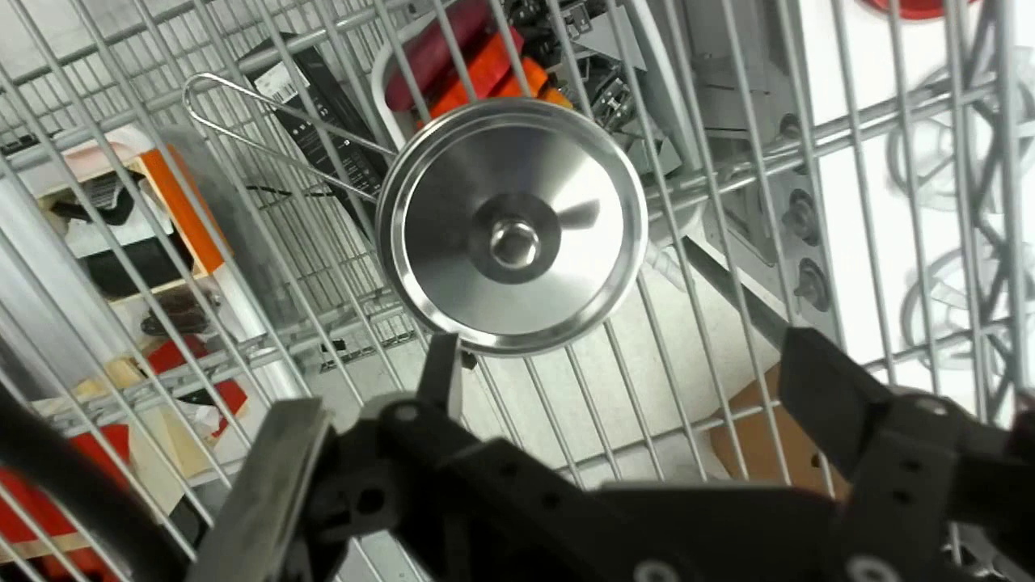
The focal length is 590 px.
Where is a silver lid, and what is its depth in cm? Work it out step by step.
Location: (461, 267)
Edges: (376, 226), (647, 226)
Size in pixels = 647 - 376 = 271 px
Actual size: about 10.3 cm
Depth = focal length * actual size / size in pixels = 590 * 10.3 / 271 = 22.4 cm
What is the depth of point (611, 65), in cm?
67.3
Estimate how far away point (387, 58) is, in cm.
64.2
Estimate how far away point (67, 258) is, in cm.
61.1
